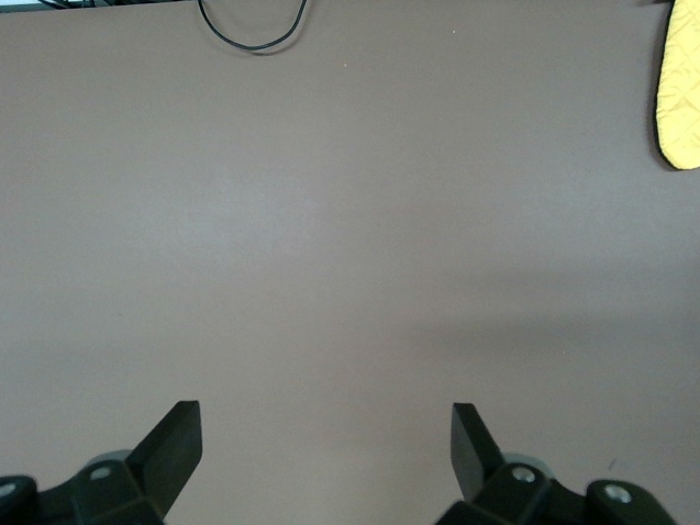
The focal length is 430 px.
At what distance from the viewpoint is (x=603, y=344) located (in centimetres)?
59.2

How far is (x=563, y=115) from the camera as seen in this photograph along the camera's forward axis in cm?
58.0

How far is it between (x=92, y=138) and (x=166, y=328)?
29.7 cm

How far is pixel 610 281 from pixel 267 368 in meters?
0.502

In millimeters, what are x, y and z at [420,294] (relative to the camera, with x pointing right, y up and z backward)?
(100, -46, -603)

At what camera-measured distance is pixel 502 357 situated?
23.65 inches

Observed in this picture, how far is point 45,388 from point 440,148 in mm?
686

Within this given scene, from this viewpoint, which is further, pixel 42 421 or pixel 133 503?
pixel 42 421

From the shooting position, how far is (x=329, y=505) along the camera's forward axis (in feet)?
2.056

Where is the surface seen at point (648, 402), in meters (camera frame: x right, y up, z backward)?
(0.423, -0.198, -0.592)

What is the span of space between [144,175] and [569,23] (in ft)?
2.064

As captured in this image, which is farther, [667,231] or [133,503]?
[667,231]

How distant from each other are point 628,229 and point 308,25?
0.526m

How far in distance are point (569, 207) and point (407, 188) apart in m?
0.226

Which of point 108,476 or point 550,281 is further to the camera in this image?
point 550,281

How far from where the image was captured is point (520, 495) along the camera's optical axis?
96mm

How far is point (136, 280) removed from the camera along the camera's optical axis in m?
0.626

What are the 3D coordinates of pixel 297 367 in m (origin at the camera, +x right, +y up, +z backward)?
(-0.077, -0.153, -0.619)

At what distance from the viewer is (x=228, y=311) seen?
620 millimetres

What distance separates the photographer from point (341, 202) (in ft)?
1.978

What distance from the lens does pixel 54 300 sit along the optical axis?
2.082 ft

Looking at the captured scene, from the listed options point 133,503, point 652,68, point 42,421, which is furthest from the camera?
point 42,421

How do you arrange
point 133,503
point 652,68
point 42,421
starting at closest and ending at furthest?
point 133,503, point 652,68, point 42,421
